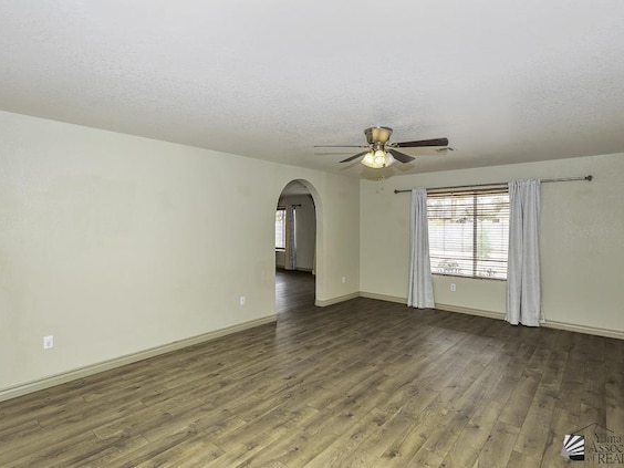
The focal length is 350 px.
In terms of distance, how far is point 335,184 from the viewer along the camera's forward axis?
21.5 feet

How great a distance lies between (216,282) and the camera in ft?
15.2

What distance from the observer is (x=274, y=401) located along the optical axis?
301cm

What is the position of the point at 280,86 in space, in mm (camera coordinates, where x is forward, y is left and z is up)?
(2443, 217, 1016)

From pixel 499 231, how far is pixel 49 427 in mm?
5952

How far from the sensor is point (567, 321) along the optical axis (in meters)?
5.04

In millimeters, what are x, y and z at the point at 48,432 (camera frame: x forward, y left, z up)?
(2577, 1912, -1435)

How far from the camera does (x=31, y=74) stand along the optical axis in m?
2.29

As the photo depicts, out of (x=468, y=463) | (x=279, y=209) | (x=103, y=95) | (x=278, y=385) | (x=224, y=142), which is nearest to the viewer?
(x=468, y=463)

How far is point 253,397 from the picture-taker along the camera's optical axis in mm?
3066

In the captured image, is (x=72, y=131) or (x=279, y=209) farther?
(x=279, y=209)

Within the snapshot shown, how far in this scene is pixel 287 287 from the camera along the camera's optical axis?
27.7 ft

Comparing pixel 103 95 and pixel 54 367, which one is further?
pixel 54 367

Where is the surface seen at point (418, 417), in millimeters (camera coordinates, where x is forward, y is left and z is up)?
(2757, -834, -1434)

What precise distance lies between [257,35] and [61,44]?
3.50 ft

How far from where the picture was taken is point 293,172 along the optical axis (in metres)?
5.66

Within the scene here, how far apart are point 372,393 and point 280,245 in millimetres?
8895

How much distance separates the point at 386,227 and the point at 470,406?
4252 millimetres

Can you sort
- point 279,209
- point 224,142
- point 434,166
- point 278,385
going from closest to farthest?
1. point 278,385
2. point 224,142
3. point 434,166
4. point 279,209

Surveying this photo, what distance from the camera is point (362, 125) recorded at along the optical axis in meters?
3.30

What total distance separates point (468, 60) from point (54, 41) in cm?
227

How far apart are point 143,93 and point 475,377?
3.86m

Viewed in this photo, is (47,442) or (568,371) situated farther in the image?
(568,371)
